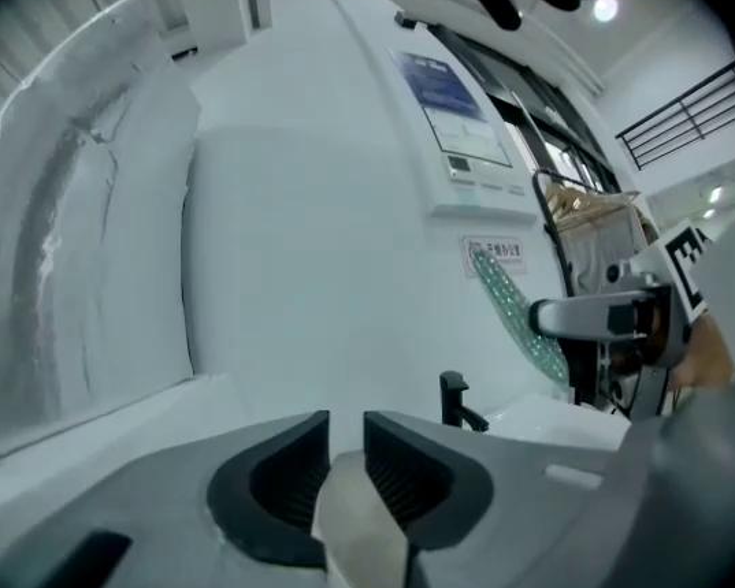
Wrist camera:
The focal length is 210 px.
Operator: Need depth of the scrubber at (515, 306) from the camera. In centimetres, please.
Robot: ~12.5 centimetres
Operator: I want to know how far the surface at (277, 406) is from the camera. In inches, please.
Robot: ~13.9 inches
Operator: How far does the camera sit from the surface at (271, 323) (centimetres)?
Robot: ~38.2 centimetres
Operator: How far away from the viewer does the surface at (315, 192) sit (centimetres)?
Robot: ~45.5 centimetres
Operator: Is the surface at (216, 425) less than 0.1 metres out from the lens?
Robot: No
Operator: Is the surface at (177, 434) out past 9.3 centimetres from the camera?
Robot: Yes
